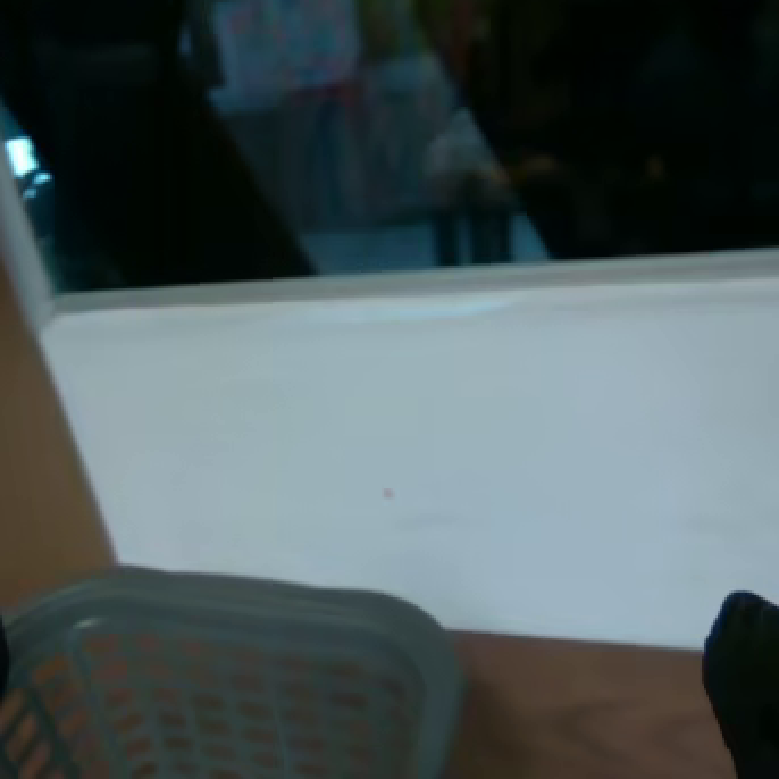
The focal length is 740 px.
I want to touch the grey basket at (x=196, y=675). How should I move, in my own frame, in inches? 4.0 inches to the left, 12.8 inches down and 11.0 inches forward in the gripper frame.
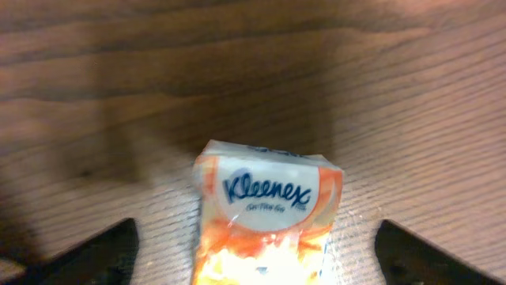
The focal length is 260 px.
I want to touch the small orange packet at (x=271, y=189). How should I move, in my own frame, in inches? 0.3 inches to the right, 0.9 inches up and 0.1 inches back in the gripper frame.
